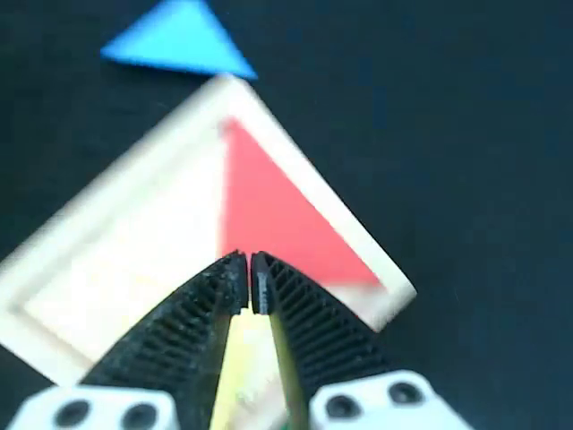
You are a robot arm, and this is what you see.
depth reading for point (17, 135) = 16 centimetres
depth reading for point (17, 294) = 16 centimetres
depth reading for point (380, 234) = 20 centimetres
depth reading for point (232, 205) = 18 centimetres
